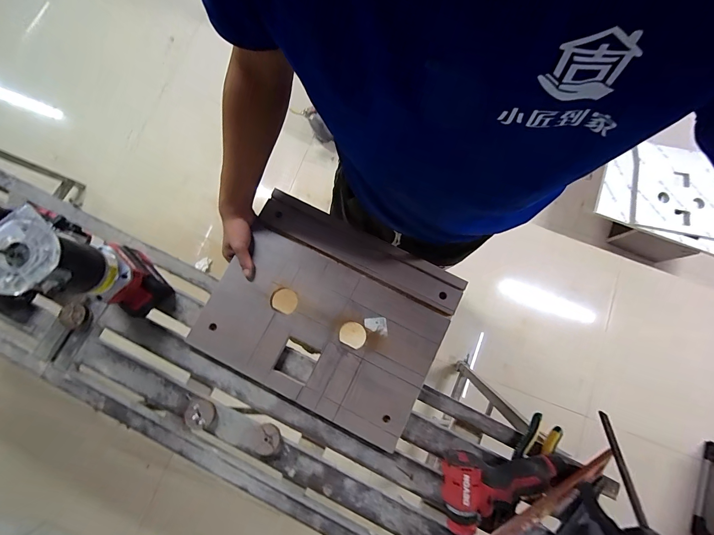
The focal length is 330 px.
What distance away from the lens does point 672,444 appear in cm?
140.0

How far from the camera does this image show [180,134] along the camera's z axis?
163.8 cm

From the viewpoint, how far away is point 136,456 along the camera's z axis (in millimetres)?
1336

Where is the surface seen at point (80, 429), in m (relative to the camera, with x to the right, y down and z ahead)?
(-1.093, 0.640, 1.315)

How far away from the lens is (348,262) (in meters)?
0.623

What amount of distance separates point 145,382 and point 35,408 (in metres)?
1.152

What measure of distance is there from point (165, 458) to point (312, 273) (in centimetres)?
126.7

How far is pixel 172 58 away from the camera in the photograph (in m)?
1.618

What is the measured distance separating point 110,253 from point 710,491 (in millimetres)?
2068

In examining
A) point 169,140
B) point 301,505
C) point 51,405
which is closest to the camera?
point 301,505

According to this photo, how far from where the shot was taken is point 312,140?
1576mm

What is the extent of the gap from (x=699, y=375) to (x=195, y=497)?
2182 mm

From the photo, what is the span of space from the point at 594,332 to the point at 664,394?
1.565 ft

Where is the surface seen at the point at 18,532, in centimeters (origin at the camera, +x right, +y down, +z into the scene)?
(-109.7, 85.8, 107.8)

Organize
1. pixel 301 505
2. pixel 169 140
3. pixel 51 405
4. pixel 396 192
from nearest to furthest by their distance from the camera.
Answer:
pixel 396 192
pixel 301 505
pixel 51 405
pixel 169 140

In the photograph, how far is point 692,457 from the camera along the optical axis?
1.362 meters

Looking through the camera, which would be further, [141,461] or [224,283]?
[141,461]

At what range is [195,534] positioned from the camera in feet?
4.208

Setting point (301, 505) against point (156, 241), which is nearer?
point (301, 505)

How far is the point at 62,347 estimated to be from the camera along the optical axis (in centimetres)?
60.0

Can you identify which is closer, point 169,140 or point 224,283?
point 224,283

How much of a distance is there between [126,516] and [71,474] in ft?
0.832

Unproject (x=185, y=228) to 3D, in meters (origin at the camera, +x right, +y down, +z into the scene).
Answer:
(-0.818, -0.185, 1.587)
